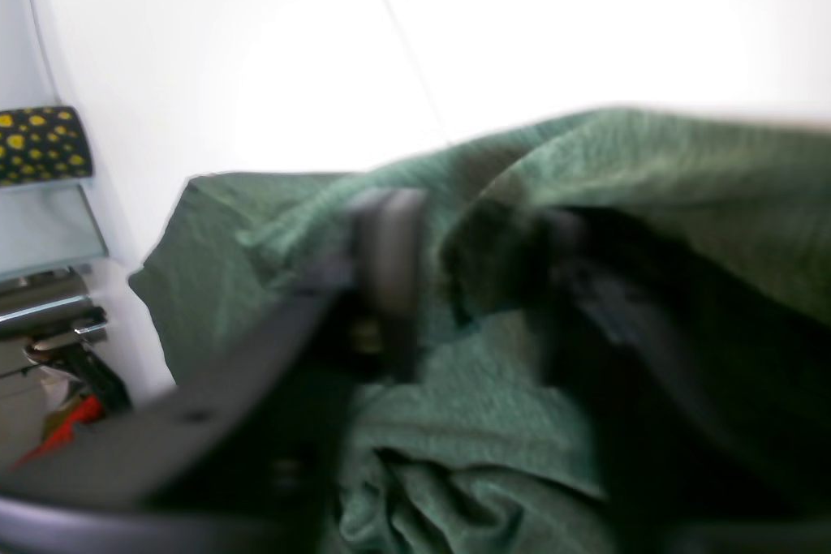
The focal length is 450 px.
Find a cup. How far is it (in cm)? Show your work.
Location: (32, 146)
Opposite edges: (30, 108), (38, 182)
Size in the image = sqrt((38 - 30)^2 + (182 - 108)^2) = 74 px
Physical size ≈ 8.3 cm
Distance = focal length * physical size / size in the image = 450 * 8.3 / 74 = 50.5 cm
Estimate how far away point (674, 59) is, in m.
0.104
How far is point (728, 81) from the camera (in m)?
0.098
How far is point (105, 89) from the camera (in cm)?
40.7
